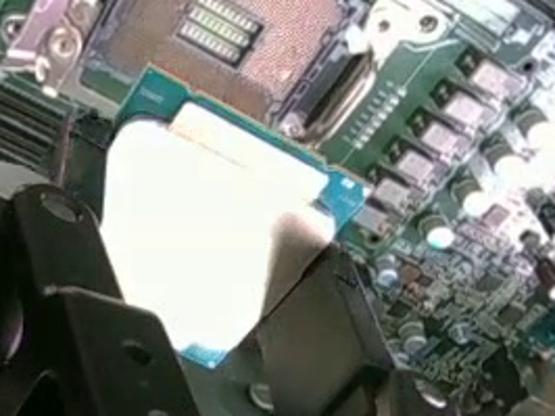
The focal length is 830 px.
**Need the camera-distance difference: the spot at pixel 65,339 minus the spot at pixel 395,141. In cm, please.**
-16.7

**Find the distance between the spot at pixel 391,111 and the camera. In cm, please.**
24.7

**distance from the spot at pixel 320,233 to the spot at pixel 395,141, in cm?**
10.3

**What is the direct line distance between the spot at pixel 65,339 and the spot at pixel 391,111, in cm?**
17.6

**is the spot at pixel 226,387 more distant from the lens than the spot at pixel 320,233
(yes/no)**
Yes

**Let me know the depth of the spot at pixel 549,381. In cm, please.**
29.4

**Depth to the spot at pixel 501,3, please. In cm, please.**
23.3

